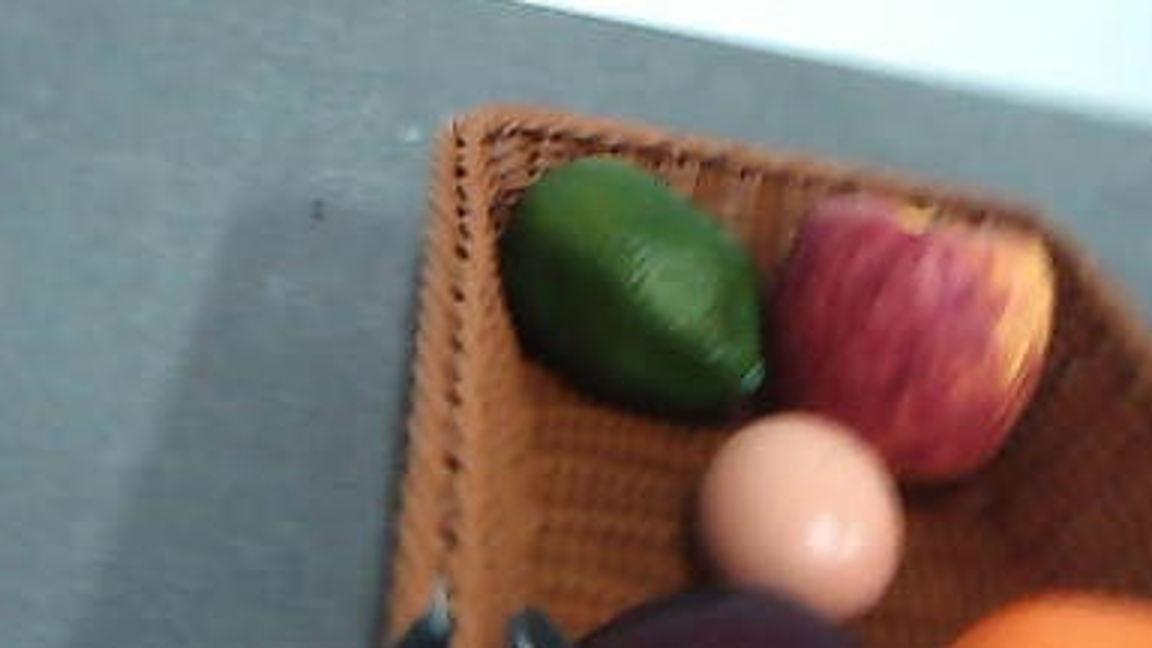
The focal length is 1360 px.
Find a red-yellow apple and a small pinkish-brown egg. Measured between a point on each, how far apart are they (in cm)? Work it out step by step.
Red-yellow apple: at (913, 331), depth ≈ 33.8 cm
Small pinkish-brown egg: at (805, 514), depth ≈ 29.2 cm
Gap in the image plane ≈ 5.4 cm
Depth gap = 33.8 - 29.2 = 4.6 cm
Total distance = √(gap in the image plane² + depth gap²) = √(5.4² + 4.6²) = 7.1 cm
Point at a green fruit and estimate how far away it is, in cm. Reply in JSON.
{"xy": [634, 286], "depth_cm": 35.5}
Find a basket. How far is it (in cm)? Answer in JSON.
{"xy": [451, 331], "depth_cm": 29.4}
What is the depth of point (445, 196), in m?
0.349
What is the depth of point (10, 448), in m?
0.333
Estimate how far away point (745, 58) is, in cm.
71.3
